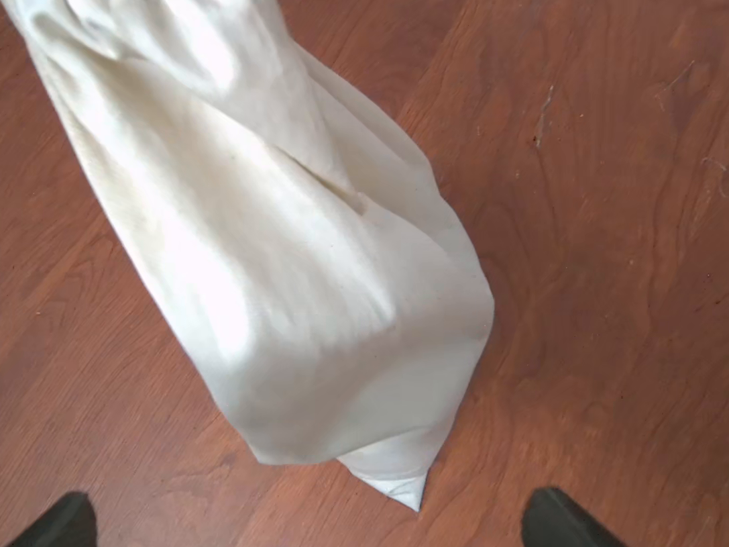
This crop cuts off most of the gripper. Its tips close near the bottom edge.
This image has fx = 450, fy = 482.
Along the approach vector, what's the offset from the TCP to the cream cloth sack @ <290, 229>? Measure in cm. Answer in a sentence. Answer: The forward distance from the fingertips along the tool axis to the cream cloth sack @ <290, 229> is 3.3 cm.
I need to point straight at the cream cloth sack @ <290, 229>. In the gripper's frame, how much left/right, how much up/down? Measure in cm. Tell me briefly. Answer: Go 0.6 cm left and 4.7 cm up.
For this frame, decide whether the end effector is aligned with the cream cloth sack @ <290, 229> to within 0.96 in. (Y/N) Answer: N
